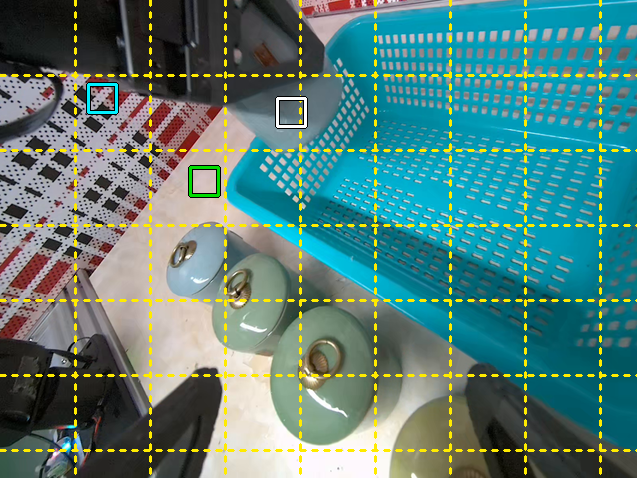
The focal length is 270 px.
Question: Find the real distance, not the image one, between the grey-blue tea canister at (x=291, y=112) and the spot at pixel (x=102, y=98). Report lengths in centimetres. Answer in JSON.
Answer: {"answer_cm": 56.2}

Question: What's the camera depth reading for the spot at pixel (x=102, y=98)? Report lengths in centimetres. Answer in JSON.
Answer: {"answer_cm": 54.0}

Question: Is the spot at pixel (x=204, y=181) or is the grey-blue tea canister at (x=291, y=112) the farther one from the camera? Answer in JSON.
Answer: {"answer": "spot at pixel (x=204, y=181)"}

